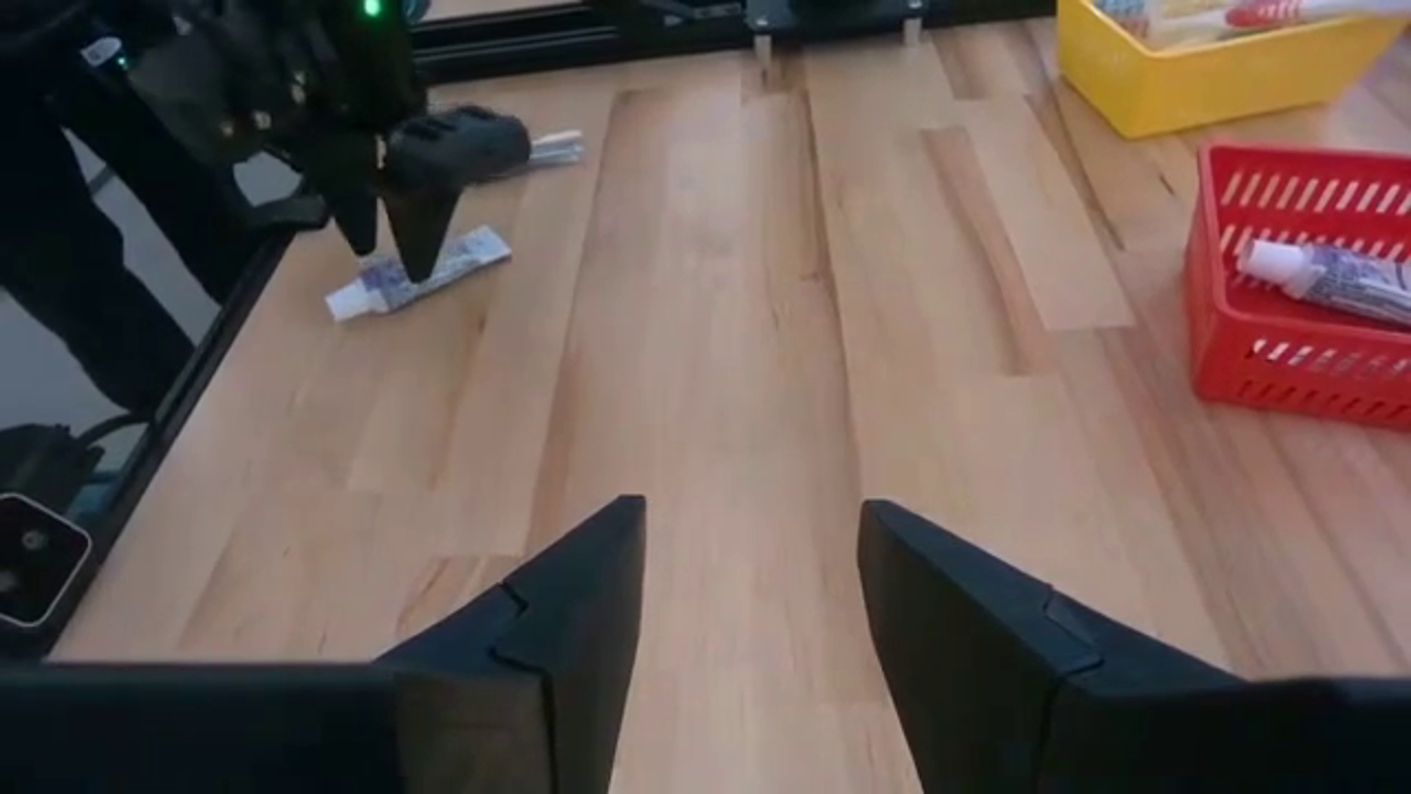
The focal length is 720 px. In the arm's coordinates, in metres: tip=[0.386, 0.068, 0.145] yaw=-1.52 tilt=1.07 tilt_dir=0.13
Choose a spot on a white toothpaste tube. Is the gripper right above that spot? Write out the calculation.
White toothpaste tube: at (1330, 276)
Going straight down, the gripper lands at: (798, 772)
Offset right in the image ≈ 0.242 m
Offset up in the image ≈ 0.181 m
Image right, in the arm's axes = (cos(yaw), sin(yaw)) = (cos(-1.52), sin(-1.52)) = (0.051, -0.999)
Image up, in the arm's axes = (-sin(yaw), cos(yaw)) = (0.999, 0.051)
Move = offset right × image right + offset up × image up = 0.242 × (0.051, -0.999) + 0.181 × (0.999, 0.051) = (0.193, -0.233) m
New position = tip + move = (0.386, 0.068) + (0.193, -0.233) = (0.579, -0.165) m
Distance to move = √(0.193² + (-0.233)²) = 0.303 m
Lined up (within 0.02 m)? 0.303 ≥ 0.02, so no
